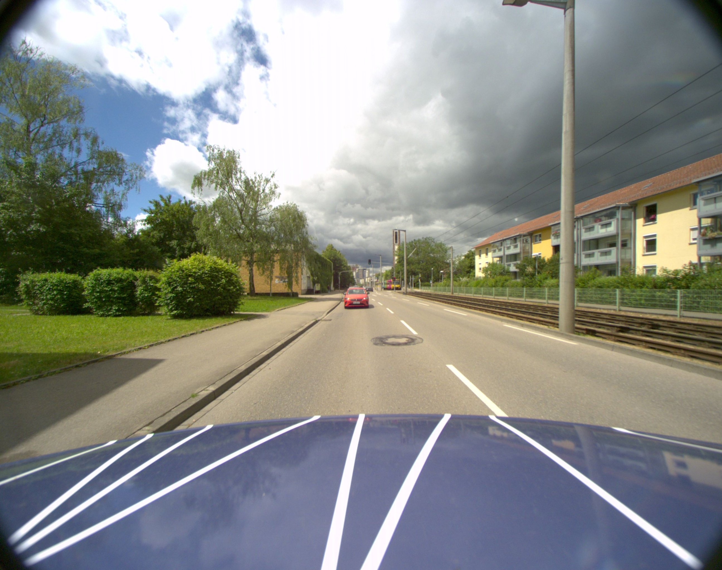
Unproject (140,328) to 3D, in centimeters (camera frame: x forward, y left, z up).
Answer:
(879, 769, -141)

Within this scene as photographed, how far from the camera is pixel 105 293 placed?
10.8 metres

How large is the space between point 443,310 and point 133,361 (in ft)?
43.6

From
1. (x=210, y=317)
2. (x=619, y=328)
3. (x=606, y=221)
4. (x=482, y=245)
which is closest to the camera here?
(x=619, y=328)

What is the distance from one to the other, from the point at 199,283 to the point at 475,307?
16600 millimetres

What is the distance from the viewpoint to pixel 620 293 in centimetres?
1495

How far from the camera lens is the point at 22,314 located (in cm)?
1245

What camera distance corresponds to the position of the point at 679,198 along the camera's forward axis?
19.7m

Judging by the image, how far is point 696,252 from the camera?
17.4m

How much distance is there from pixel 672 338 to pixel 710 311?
812 cm

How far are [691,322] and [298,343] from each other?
14.9 meters

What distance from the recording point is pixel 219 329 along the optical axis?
887cm

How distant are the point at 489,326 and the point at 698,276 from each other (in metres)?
11.4

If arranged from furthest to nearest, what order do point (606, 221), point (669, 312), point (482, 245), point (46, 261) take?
point (482, 245), point (606, 221), point (46, 261), point (669, 312)

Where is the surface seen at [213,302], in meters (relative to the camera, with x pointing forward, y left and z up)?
(10.13, 5.95, -0.60)

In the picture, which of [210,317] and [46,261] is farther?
[46,261]

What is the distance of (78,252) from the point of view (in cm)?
1675

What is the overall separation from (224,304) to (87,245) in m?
16.5

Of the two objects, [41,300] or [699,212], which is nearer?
[41,300]

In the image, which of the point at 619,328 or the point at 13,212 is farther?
the point at 13,212

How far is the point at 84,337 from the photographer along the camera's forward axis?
721 cm

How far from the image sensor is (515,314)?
542 inches

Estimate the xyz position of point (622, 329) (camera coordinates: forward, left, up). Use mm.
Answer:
(8228, -8446, -1368)
